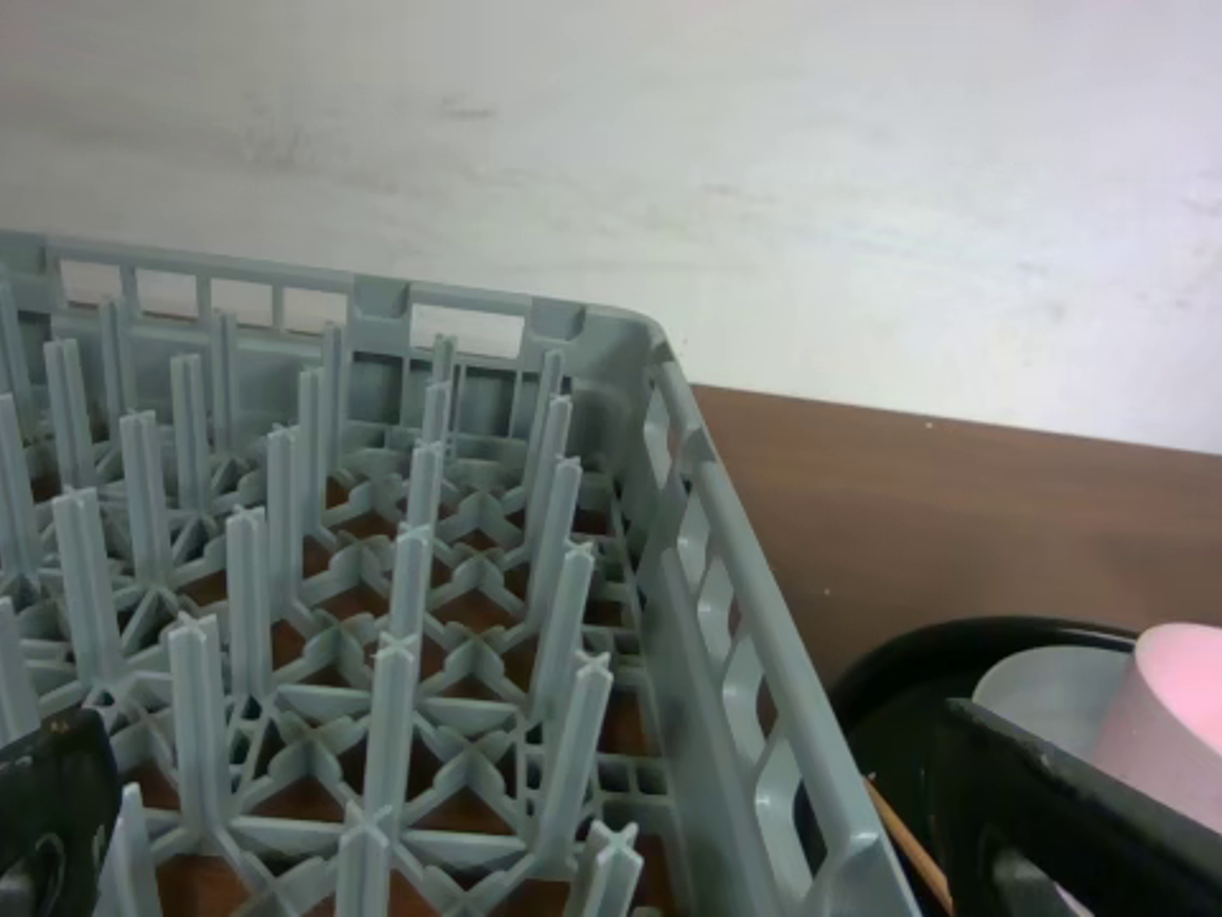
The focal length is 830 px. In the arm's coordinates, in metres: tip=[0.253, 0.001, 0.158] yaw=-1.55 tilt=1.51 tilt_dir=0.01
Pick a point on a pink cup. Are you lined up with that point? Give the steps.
Pink cup: at (1218, 739)
Where the gripper would land if lowered straight down: below the picture
Error right in the picture ≈ 0.242 m
Error up in the picture ≈ 0.121 m
Picture right, in the arm's axes = (cos(yaw), sin(yaw)) = (cos(-1.55), sin(-1.55)) = (0.021, -1.000)
Picture up, in the arm's axes = (-sin(yaw), cos(yaw)) = (1.000, 0.021)
Move = error right * picture right + error up * picture up = 0.242 * (0.021, -1.000) + 0.121 * (1.000, 0.021) = (0.126, -0.239) m
New position = tip + move = (0.253, 0.001) + (0.126, -0.239) = (0.379, -0.238) m
Length of the move = sqrt(0.126^2 + (-0.239)^2) = 0.270 m
Lined up (within 0.02 m)? 0.270 >= 0.02, so no
